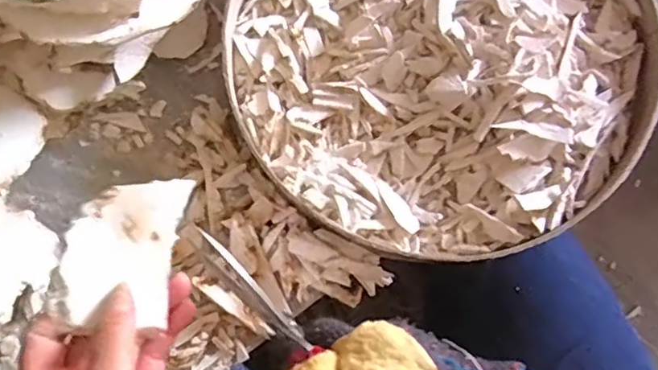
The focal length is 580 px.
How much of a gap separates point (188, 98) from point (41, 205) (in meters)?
0.128

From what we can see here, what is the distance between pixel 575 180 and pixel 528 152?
3.5 cm

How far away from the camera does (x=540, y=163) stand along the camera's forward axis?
0.383m

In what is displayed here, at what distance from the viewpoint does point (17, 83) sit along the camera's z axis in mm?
419

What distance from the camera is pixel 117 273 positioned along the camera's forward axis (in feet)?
1.075

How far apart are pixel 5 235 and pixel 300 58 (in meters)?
0.232

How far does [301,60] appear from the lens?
41.8 centimetres

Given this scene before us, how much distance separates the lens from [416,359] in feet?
0.957

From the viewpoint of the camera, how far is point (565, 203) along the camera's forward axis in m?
0.375

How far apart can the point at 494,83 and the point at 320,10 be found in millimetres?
138

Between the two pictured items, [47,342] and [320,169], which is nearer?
[47,342]

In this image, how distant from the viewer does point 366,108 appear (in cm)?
40.4

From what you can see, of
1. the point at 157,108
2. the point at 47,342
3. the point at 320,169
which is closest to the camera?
the point at 47,342

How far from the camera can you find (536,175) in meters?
0.378

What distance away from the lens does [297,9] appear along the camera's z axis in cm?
42.6

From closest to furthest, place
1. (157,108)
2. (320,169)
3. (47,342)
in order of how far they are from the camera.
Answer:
1. (47,342)
2. (320,169)
3. (157,108)

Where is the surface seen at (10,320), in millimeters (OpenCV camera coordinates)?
(-202, 85, 393)

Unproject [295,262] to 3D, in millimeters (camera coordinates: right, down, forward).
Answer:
(-21, 50, 392)

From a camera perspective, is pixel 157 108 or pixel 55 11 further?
pixel 157 108

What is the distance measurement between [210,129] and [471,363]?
0.234 meters

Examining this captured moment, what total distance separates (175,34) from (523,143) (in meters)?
0.270

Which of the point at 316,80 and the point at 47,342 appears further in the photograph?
the point at 316,80

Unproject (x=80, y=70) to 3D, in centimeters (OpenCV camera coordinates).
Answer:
(-17.8, -8.4, 42.1)
